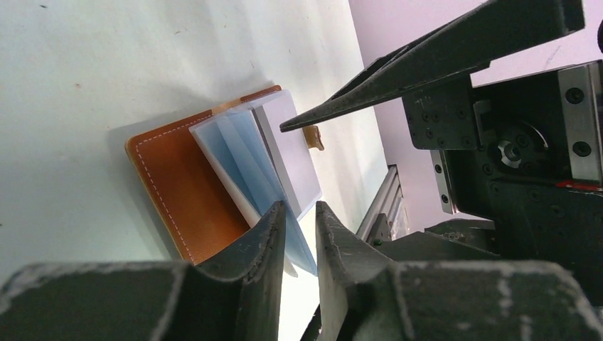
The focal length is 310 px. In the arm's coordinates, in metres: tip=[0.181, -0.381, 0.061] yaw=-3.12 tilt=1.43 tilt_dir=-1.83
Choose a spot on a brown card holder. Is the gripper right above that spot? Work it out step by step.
Brown card holder: at (202, 218)
Spot straight below the gripper: (225, 218)
Gap right in the picture ≈ -0.015 m
Gap up in the picture ≈ -0.003 m
Picture right, in the arm's axes = (cos(yaw), sin(yaw)) = (cos(-3.12), sin(-3.12)) = (-1.000, -0.022)
Picture up, in the arm's axes = (-sin(yaw), cos(yaw)) = (0.022, -1.000)
Move = gap right · picture right + gap up · picture up = -0.015 · (-1.000, -0.022) + (-0.003) · (0.022, -1.000) = (0.015, 0.003) m
Goal = tip + move = (0.181, -0.381) + (0.015, 0.003) = (0.196, -0.378) m
Length of the move = √(0.015² + 0.003²) = 0.015 m
Lined up (within 0.02 m)? 0.015 < 0.02, so yes
